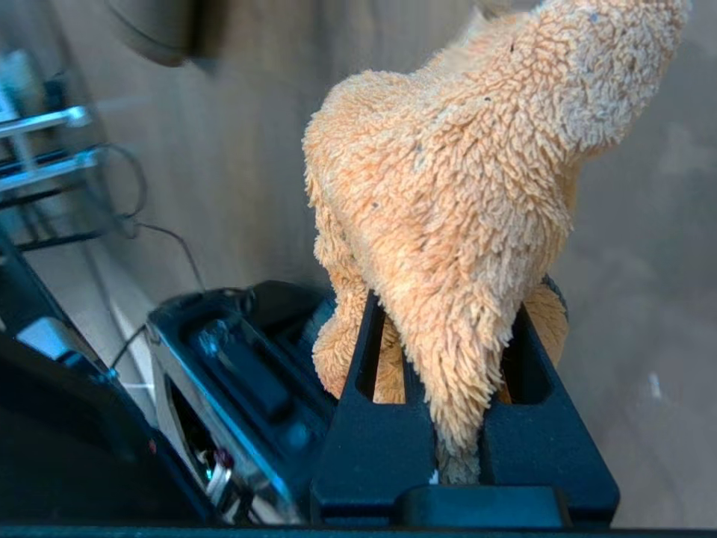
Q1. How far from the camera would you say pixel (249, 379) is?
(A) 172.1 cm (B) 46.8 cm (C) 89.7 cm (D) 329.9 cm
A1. B

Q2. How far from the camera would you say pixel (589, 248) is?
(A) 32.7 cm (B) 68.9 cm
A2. A

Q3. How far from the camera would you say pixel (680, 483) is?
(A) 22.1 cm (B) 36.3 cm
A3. B

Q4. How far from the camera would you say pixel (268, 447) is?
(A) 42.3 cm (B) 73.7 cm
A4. A

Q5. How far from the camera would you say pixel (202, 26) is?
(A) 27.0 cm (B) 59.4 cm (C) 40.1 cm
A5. B

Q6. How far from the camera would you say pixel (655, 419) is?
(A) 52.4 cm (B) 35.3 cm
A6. B

